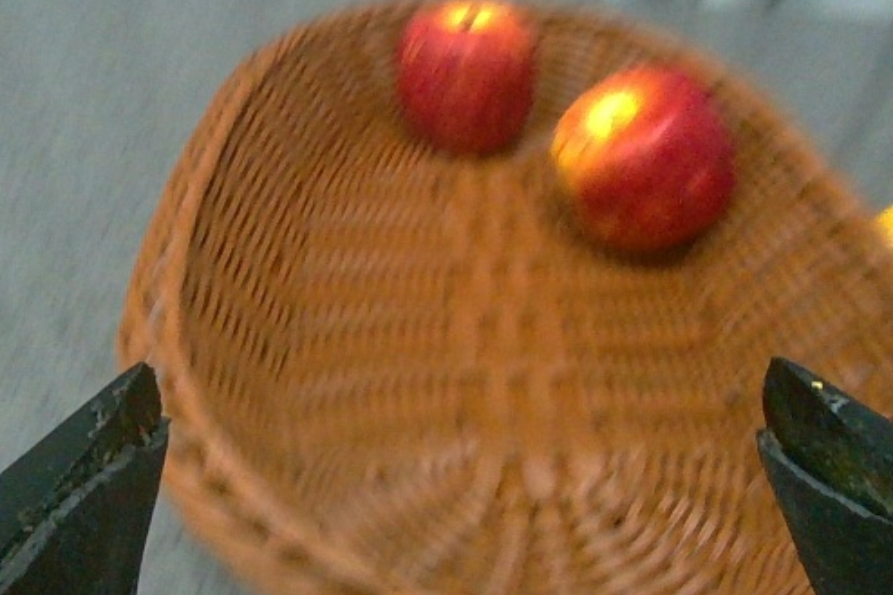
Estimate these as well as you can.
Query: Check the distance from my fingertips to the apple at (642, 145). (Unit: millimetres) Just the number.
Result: 189
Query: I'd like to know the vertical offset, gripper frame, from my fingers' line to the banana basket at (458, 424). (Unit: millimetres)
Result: 103 down
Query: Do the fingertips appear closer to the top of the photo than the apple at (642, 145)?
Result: no
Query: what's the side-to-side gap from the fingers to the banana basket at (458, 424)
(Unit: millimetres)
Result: 15 right
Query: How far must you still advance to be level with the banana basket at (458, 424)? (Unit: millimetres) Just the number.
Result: 89
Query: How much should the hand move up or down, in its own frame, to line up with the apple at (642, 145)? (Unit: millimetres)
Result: 39 down
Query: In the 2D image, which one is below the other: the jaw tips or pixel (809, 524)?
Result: pixel (809, 524)
